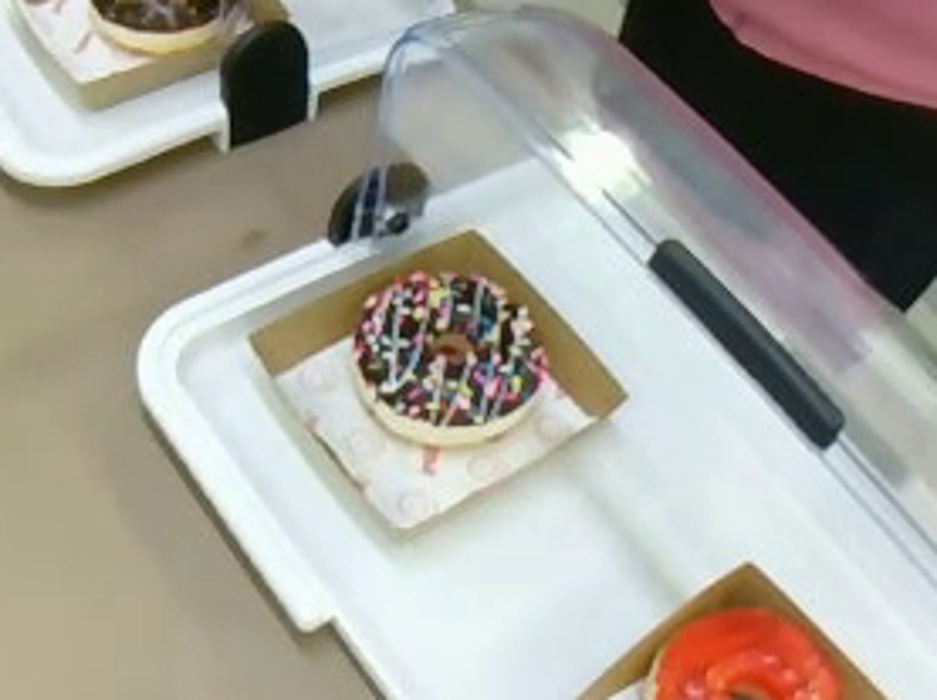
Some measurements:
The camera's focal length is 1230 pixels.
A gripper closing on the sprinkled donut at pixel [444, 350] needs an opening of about 9.3cm.
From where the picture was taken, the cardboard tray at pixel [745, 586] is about 55.6cm away.
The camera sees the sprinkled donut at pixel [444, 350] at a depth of 58.8cm.
